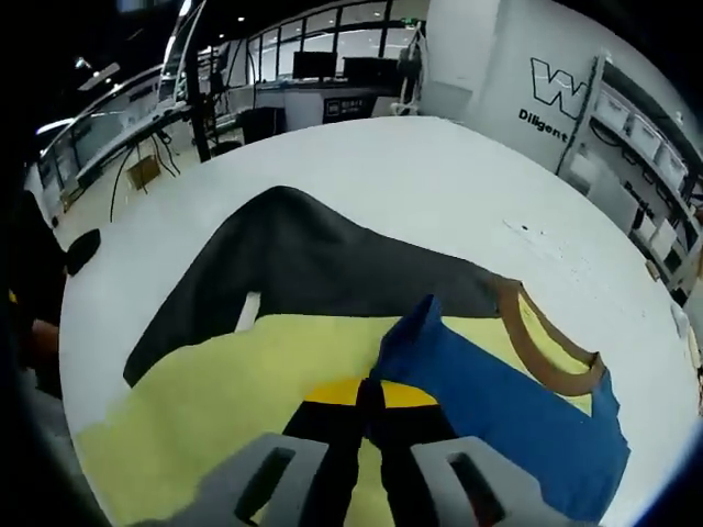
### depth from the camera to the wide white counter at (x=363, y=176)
That's 28.5 cm.

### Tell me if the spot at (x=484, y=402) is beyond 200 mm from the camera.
no

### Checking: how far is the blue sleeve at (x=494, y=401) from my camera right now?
About 11.1 cm from the camera.

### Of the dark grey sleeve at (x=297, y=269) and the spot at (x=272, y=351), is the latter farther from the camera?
no

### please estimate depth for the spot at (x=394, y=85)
About 178.9 cm from the camera.

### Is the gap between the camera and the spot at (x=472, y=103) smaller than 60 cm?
no

